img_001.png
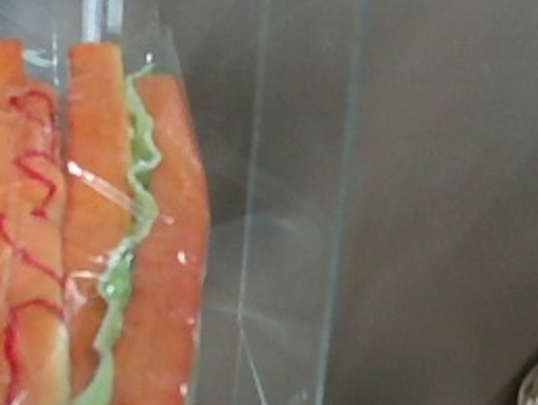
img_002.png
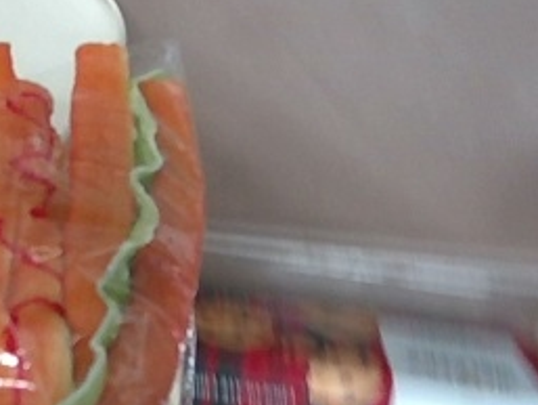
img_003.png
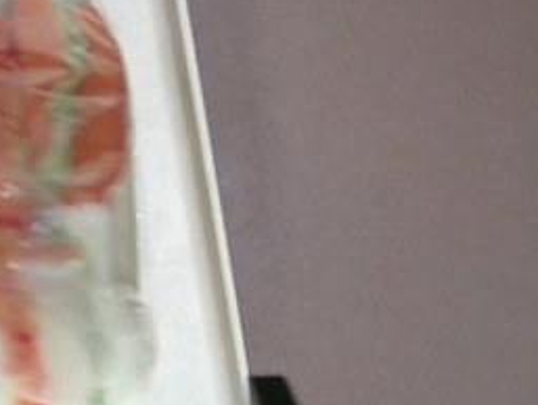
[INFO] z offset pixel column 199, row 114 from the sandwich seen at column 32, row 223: 4.3cm
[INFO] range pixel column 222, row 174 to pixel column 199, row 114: 2.2cm
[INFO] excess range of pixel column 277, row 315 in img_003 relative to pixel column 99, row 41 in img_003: 5.3cm
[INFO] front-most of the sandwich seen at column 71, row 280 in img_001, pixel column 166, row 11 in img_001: the sandwich seen at column 71, row 280 in img_001
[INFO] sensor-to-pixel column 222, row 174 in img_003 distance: 27.2cm
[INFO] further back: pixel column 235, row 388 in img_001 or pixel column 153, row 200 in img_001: pixel column 235, row 388 in img_001
